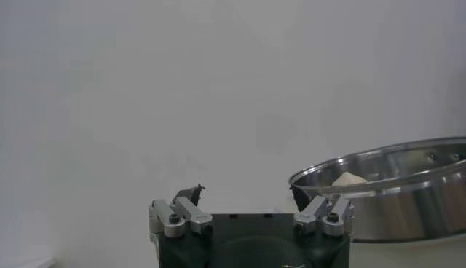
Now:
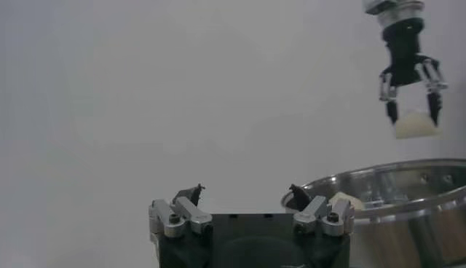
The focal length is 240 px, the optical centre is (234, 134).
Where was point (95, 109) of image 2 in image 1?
[106, 95]
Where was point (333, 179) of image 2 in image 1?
[340, 161]
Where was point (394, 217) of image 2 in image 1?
[399, 189]
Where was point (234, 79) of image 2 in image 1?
[240, 64]
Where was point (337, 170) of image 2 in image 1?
[344, 154]
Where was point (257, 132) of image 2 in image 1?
[264, 117]
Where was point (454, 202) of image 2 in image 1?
[459, 174]
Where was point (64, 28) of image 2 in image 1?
[73, 15]
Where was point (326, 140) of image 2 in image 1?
[333, 125]
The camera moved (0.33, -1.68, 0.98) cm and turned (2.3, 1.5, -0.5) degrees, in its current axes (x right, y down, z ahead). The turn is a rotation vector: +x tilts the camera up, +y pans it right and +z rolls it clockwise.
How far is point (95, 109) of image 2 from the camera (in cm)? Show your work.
Match in image 1: (106, 95)
Lens distortion: small
Without the rotation = (106, 95) rotated by (-2.3, -1.5, 0.5) degrees = (99, 103)
Parallax in y = 103 - 109 = -6 px, too small to triangulate
Estimated depth ≈ 63.8 cm
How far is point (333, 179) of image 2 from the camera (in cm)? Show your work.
Match in image 1: (340, 161)
Lens distortion: small
Without the rotation = (340, 161) rotated by (-2.3, -1.5, 0.5) degrees = (333, 171)
Parallax in y = 171 - 179 = -8 px, too small to triangulate
Estimated depth ≈ 51.0 cm
